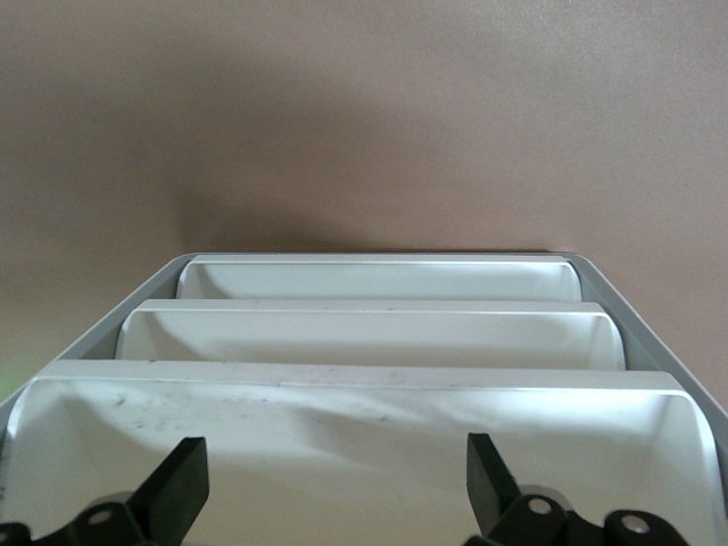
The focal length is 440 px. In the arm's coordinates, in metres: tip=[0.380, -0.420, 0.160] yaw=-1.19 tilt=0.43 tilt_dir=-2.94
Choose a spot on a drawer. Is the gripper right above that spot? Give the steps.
Drawer: at (365, 437)
Spot straight below the gripper: (343, 423)
Offset right in the image: about 0.008 m
Offset up in the image: about -0.007 m
Image right, in the arm's axes = (cos(yaw), sin(yaw)) = (cos(-1.19), sin(-1.19)) = (0.372, -0.928)
Image up, in the arm's axes = (-sin(yaw), cos(yaw)) = (0.928, 0.372)
Move = offset right * image right + offset up * image up = 0.008 * (0.372, -0.928) + (-0.007) * (0.928, 0.372) = (-0.004, -0.010) m
Goal = tip + move = (0.380, -0.420) + (-0.004, -0.010) = (0.376, -0.430) m
Length of the move = sqrt((-0.004)^2 + (-0.010)^2) = 0.011 m
Lined up (within 0.02 m)? 0.011 < 0.02, so yes
